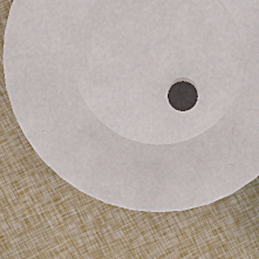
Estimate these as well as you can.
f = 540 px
The picture puts the plate at x=150, y=34 at a depth of 410 mm.
From where the picture was taken, point x=232, y=109 is about 410 mm away.
The 3D distance between point x=230, y=89 and the coin at x=182, y=96 comes to 37 mm.
The camera sees the coin at x=182, y=96 at a depth of 412 mm.
